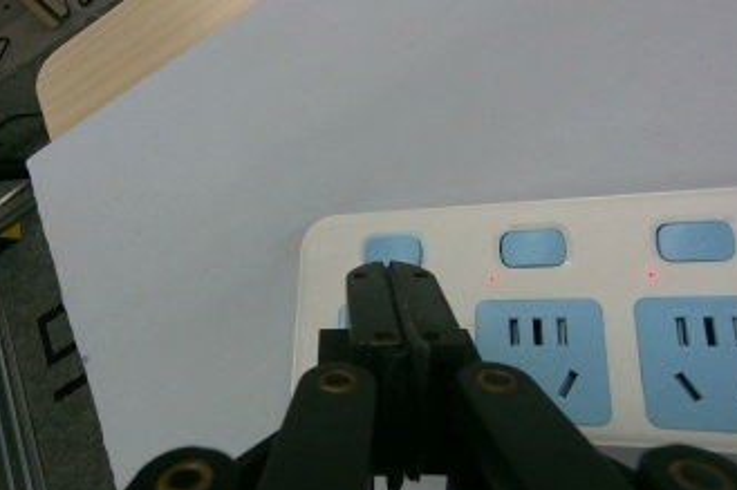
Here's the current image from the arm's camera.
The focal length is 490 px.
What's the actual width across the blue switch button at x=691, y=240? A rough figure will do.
1 cm
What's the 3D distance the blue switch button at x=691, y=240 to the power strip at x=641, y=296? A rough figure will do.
2 cm
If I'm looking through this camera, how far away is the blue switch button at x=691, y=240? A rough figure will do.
13 cm
